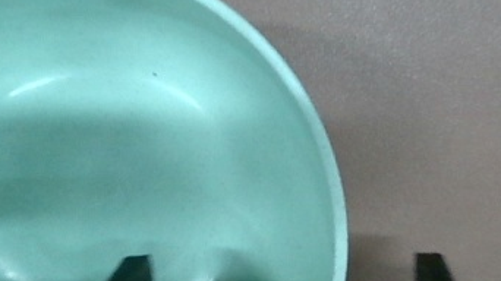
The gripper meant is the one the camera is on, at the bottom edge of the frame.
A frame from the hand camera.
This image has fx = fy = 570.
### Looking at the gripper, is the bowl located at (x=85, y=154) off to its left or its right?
Left.

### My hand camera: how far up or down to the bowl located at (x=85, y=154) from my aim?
Up 0.035 m.

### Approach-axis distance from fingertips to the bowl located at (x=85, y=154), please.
About 0.006 m.

